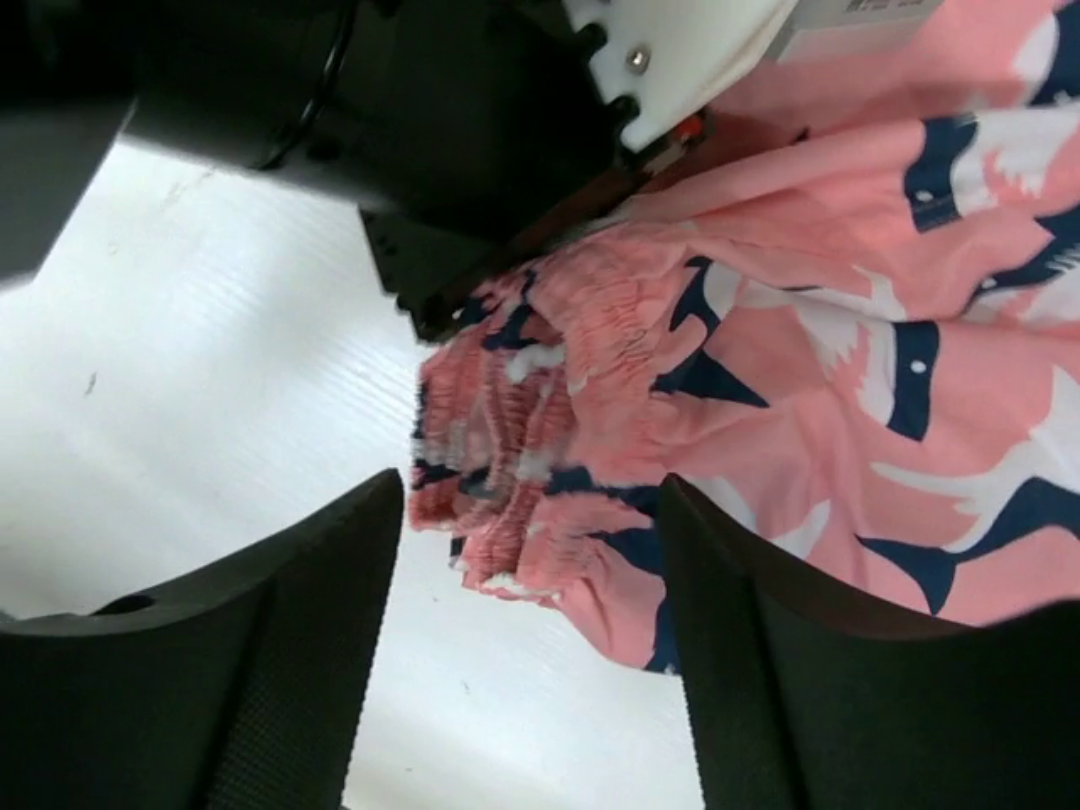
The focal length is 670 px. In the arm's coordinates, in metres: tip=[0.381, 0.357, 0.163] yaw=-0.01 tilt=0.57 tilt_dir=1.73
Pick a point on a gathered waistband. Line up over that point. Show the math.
Gathered waistband: at (522, 422)
Where the gripper would land: (561, 395)
Offset right in the image ≈ -0.014 m
Offset up in the image ≈ -0.011 m
Image right, in the arm's axes = (cos(yaw), sin(yaw)) = (cos(-0.01), sin(-0.01)) = (1.000, -0.010)
Image up, in the arm's axes = (-sin(yaw), cos(yaw)) = (0.010, 1.000)
Move = offset right * image right + offset up * image up = -0.014 * (1.000, -0.010) + (-0.011) * (0.010, 1.000) = (-0.014, -0.011) m
Goal = tip + move = (0.381, 0.357) + (-0.014, -0.011) = (0.367, 0.346) m
Length of the move = sqrt((-0.014)^2 + (-0.011)^2) = 0.018 m
Lined up before the move (within 0.02 m)? 0.018 < 0.02, so yes
